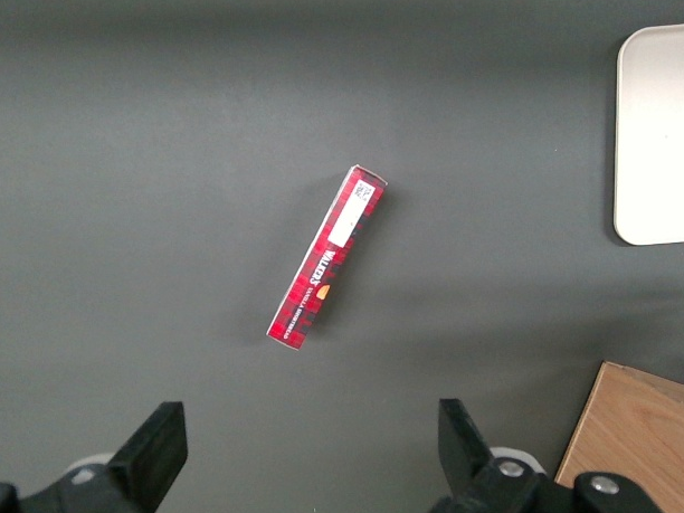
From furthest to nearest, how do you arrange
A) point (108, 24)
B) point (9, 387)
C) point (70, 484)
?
1. point (9, 387)
2. point (108, 24)
3. point (70, 484)

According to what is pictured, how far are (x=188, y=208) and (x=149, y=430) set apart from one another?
457 mm

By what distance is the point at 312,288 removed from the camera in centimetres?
48.6

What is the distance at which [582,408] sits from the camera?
0.586m

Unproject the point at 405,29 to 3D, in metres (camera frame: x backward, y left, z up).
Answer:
(-0.516, -0.075, 0.269)

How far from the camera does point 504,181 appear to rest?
542mm

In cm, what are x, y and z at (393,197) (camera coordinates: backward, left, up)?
(-54.2, -6.5, 7.4)

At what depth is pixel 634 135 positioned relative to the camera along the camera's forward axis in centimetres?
53.9

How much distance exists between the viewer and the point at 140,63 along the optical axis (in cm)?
51.8

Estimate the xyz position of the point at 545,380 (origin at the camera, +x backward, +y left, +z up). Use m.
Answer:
(-0.582, -0.276, -0.168)

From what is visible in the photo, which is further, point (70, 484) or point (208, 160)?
point (208, 160)

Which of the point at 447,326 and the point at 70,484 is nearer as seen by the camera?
the point at 70,484

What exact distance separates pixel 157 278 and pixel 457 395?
438 mm

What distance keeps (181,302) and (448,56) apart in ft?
1.474

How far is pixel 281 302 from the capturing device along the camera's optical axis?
1.839ft

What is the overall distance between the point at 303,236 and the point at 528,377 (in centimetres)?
35.6

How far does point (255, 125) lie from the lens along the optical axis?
20.82 inches

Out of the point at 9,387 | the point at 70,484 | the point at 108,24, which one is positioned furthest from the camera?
the point at 9,387

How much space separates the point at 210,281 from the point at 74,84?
0.285 m

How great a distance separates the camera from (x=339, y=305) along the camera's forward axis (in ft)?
1.840

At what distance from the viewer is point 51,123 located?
1.722ft

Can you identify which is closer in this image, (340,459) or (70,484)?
(70,484)

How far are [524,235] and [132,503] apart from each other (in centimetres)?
54.2
